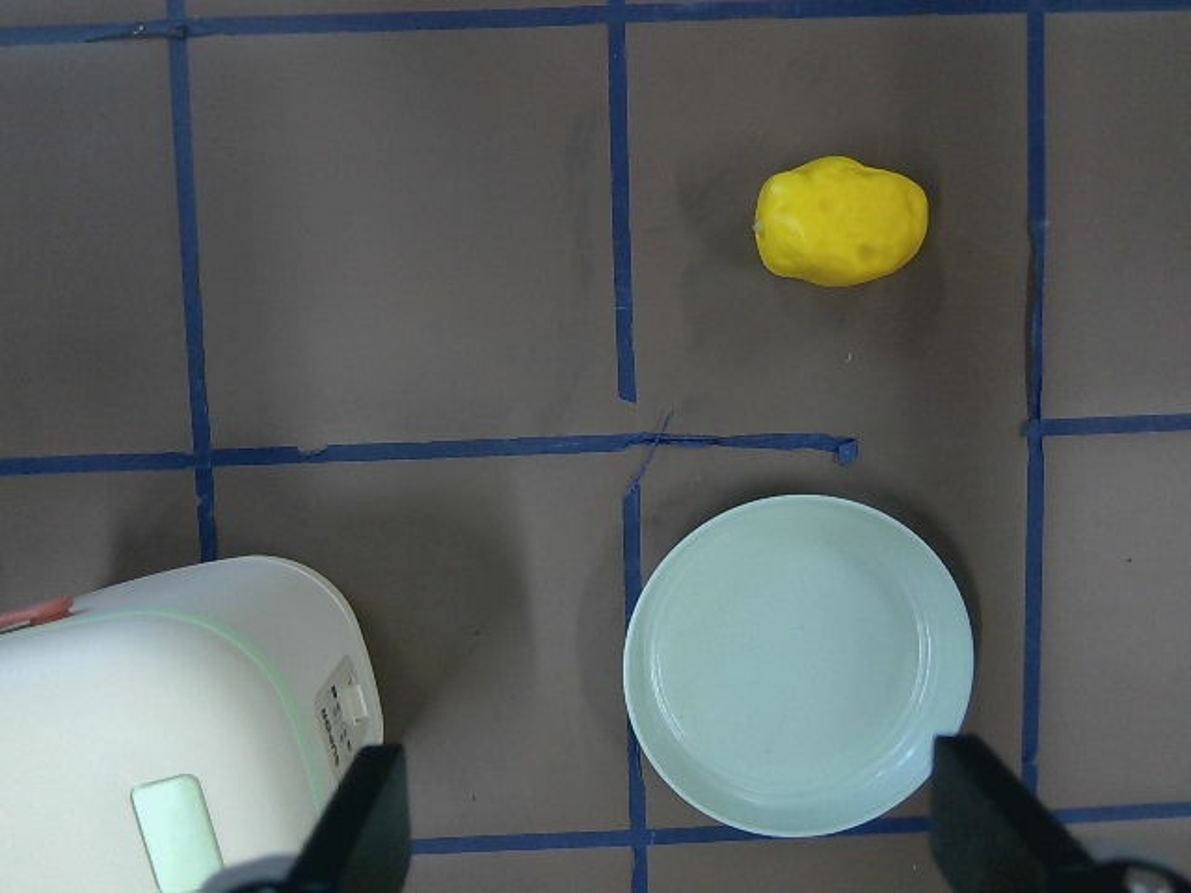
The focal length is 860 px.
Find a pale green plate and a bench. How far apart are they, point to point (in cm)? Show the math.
Pale green plate: pixel (799, 663), depth ≈ 49.9 cm
Bench: pixel (410, 244), depth ≈ 48.4 cm
Offset across the image ≈ 32.7 cm
Depth offset = 49.9 - 48.4 = 1.5 cm
Total distance = √(offset across the image² + depth offset²) = √(32.7² + 1.5²) = 32.7 cm
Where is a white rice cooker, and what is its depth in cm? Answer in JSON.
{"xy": [205, 691], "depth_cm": 32.4}
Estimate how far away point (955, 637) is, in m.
0.49
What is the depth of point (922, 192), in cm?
45.3
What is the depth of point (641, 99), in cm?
47.9
